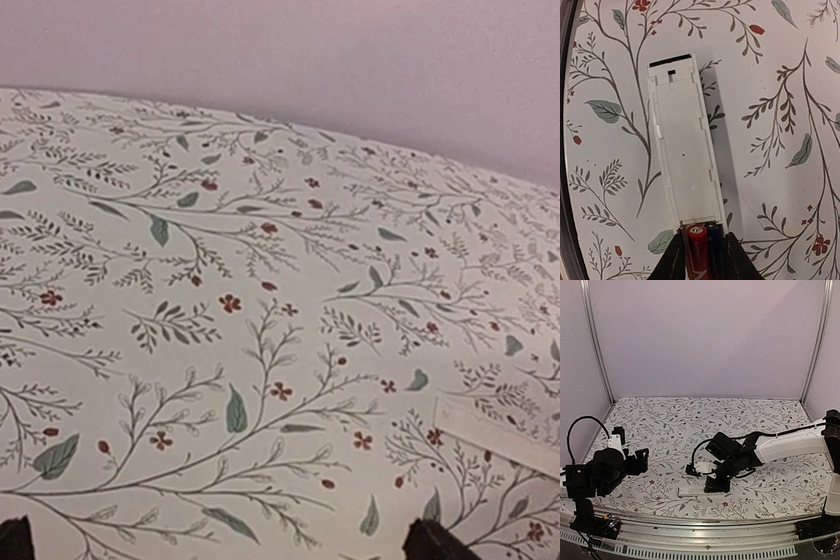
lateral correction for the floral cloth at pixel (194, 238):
left
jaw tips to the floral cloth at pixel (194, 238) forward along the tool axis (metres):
0.330
